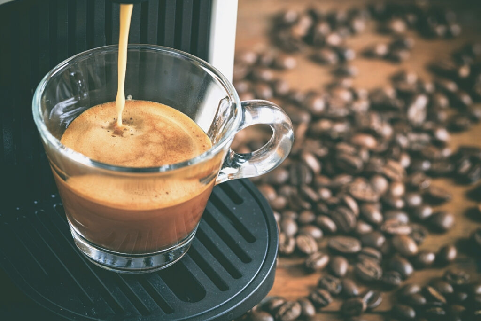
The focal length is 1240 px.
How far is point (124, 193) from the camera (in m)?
0.39
